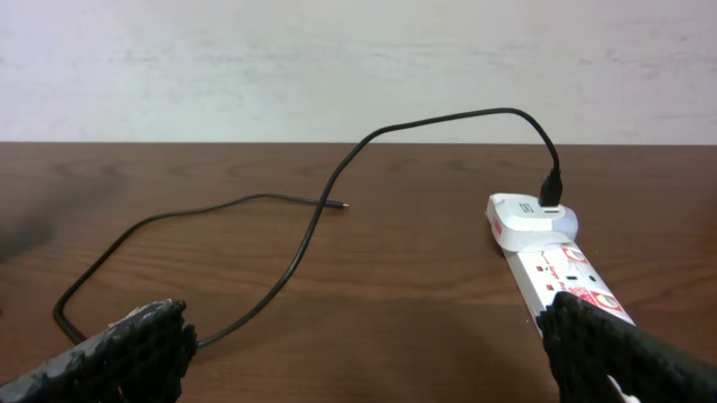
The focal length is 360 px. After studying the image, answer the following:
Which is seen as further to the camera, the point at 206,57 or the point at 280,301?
the point at 206,57

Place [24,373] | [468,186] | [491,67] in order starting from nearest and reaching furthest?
[24,373], [468,186], [491,67]

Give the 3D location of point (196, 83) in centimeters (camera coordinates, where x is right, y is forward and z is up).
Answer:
(-25.4, 58.0, 18.7)

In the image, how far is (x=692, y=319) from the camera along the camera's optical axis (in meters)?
0.286

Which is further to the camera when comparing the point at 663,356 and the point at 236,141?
the point at 236,141

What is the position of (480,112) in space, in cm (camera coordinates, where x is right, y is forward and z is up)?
(19.2, 55.7, 13.4)

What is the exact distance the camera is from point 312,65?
554mm

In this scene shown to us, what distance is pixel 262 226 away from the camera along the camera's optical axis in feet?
1.361

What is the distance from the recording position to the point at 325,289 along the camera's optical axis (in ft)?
1.080

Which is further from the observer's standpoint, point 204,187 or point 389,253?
point 204,187

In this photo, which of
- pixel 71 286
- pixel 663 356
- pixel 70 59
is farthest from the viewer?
pixel 70 59

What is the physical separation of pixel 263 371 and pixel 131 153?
49.8cm

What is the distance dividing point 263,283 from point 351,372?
0.402 ft

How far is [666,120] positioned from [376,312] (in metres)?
0.576

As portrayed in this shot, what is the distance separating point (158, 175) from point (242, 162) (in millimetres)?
120

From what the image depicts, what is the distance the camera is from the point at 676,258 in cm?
34.6

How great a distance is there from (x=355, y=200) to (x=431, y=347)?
8.64 inches

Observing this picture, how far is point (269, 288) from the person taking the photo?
33.2 centimetres

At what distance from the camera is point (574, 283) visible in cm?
30.2

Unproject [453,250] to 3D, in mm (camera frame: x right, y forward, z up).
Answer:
(99, 368, -51)

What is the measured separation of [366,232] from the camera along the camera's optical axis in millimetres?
399

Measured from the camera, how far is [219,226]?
418 millimetres

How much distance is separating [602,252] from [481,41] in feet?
1.086
